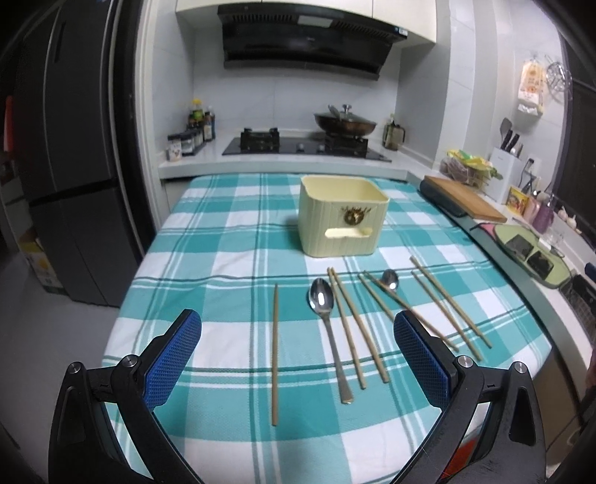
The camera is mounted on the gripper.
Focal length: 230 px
Now determine: pixel (211, 384) or pixel (211, 265), which is farther from the camera?
pixel (211, 265)
how far away is pixel (291, 274) from the camera in this shot
Measure in millimetres. Just the number.
410
Tell me whether pixel (485, 245) is closer to the camera than pixel (354, 423). Reply YES or NO.
NO
Of pixel (314, 212) and pixel (424, 352), is the latter farther from the camera? Reply YES or NO.
NO
Estimate the real-world distance between pixel (354, 423) and pixel (291, 274). Measure in millimetres. Just the number.
270
Any idea how far pixel (211, 384) is from pixel (485, 245)? Measure in millimetres. Just the number.
713
